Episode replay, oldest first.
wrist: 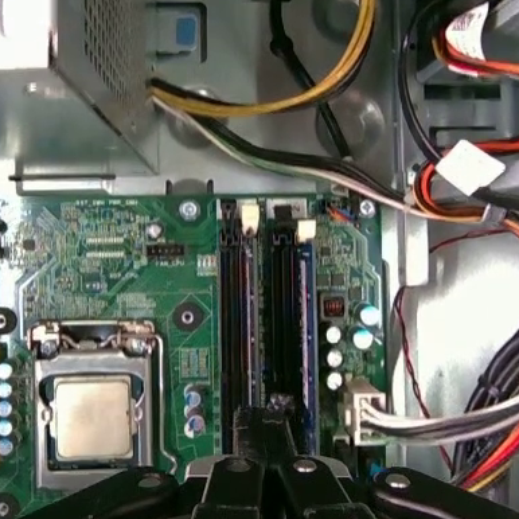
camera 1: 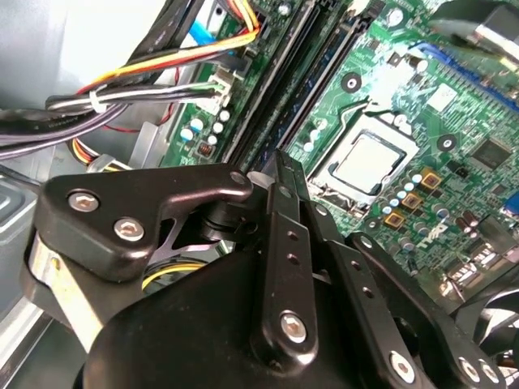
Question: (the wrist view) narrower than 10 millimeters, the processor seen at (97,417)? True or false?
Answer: False

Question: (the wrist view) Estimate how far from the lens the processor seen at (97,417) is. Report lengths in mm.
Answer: 208 millimeters

